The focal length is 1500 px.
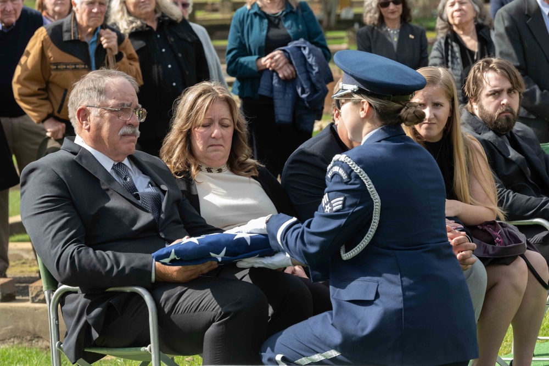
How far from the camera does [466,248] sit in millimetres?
6594

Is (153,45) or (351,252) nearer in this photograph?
(351,252)

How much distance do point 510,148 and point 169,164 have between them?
2.29m

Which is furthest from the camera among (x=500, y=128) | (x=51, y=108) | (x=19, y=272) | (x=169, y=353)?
(x=19, y=272)

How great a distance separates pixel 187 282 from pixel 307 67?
5427mm

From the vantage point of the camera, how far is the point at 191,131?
7.63 metres

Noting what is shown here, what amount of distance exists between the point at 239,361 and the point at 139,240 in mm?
913

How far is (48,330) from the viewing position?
9.82 m

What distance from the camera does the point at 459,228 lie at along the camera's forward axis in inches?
279

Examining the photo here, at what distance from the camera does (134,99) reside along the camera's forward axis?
22.6ft

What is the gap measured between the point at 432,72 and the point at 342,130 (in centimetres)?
64

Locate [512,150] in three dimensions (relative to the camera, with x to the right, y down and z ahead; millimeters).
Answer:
(1411, -195, 8875)

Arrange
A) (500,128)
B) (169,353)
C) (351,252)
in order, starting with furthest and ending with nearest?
1. (500,128)
2. (169,353)
3. (351,252)

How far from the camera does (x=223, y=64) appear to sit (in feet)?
94.4

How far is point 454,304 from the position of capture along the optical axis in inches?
204

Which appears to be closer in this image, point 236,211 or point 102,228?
point 102,228

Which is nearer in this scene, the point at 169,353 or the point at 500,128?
the point at 169,353

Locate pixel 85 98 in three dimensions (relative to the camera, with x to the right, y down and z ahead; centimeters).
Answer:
(-86, -38, 678)

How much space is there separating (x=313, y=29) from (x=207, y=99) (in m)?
4.38

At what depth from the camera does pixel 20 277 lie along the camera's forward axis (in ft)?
40.4

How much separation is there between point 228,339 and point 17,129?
642 centimetres

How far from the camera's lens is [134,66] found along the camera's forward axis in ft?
35.6

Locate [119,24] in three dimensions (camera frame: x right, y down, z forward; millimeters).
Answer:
(-1179, -1211, 11422)
